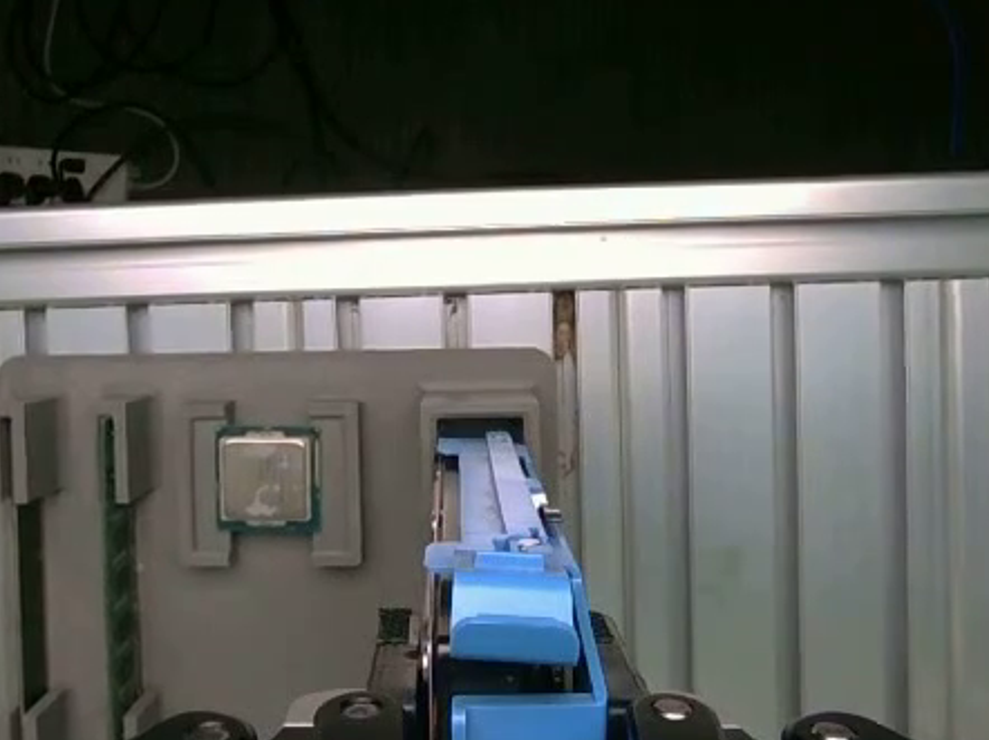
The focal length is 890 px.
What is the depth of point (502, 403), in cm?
29.8
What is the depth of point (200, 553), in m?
0.315
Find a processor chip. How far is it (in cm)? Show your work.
Location: (265, 463)
Endpoints: (267, 430), (267, 528)
Size in pixels = 528 - 430 = 98 px
True size ≈ 3.5 cm
Depth = focal length * true size / size in pixels = 890 * 3.5 / 98 = 31.8 cm
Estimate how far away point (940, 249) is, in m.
0.319
